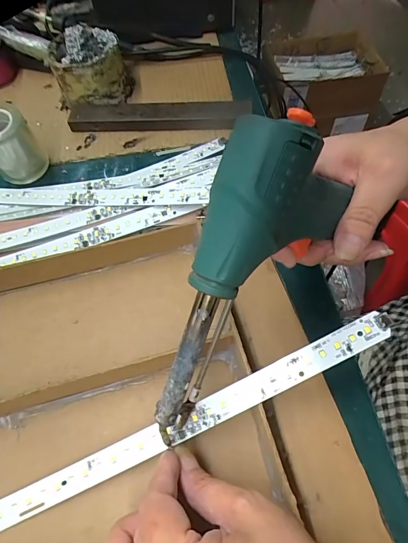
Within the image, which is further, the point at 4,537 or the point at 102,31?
the point at 102,31

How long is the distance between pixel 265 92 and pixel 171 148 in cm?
30.6

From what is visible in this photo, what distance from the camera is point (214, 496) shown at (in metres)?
0.185

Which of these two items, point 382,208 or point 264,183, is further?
point 382,208

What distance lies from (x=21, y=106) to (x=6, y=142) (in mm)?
129

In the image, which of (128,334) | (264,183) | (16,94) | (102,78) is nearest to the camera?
(264,183)

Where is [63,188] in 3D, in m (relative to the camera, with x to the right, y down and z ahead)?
(-0.142, -0.084, 0.353)

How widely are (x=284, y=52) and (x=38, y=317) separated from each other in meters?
1.224

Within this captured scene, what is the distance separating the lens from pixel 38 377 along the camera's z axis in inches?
10.62

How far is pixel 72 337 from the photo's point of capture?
0.285 meters

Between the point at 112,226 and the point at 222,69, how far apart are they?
0.900 feet

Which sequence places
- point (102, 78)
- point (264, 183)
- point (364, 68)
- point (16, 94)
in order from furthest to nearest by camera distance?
point (364, 68), point (16, 94), point (102, 78), point (264, 183)

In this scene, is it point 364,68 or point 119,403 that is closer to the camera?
point 119,403

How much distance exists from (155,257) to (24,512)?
0.205 meters

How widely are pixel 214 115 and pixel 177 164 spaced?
3.09 inches

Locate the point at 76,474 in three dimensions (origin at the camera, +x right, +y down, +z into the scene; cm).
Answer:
(-8.3, 13.2, 22.7)

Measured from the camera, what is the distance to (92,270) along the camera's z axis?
31.1cm

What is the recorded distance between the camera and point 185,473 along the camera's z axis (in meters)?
0.202

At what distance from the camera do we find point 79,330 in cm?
28.8

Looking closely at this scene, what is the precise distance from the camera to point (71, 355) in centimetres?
27.8

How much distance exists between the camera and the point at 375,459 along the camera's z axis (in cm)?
22.7

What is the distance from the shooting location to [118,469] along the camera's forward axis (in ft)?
0.730

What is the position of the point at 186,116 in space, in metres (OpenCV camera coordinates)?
(-0.019, -0.172, 0.384)
